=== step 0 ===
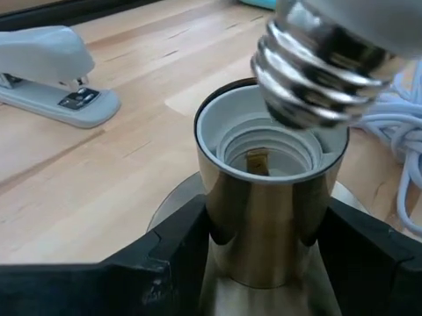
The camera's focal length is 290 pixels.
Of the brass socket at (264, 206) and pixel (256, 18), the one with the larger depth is pixel (256, 18).
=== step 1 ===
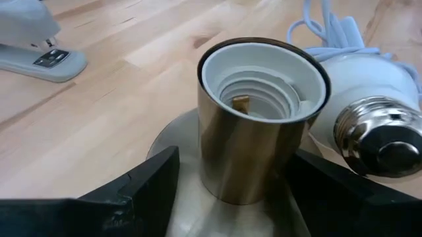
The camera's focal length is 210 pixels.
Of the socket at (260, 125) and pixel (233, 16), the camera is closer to the socket at (260, 125).
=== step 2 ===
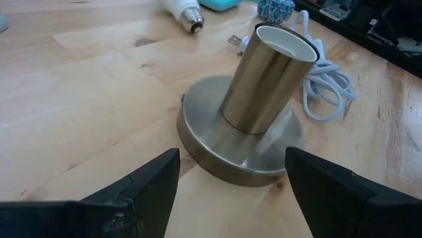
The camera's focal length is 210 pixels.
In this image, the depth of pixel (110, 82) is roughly 16.5 cm.
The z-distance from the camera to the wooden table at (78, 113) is 13.8 cm.
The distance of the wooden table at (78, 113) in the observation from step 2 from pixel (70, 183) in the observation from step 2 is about 5.0 cm.
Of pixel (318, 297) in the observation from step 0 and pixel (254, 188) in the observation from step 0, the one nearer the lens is pixel (254, 188) in the observation from step 0.
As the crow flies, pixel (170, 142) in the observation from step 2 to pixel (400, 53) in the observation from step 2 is 51.8 cm.
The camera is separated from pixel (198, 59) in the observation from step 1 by 19.9 cm.
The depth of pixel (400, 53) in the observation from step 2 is 42.6 cm.
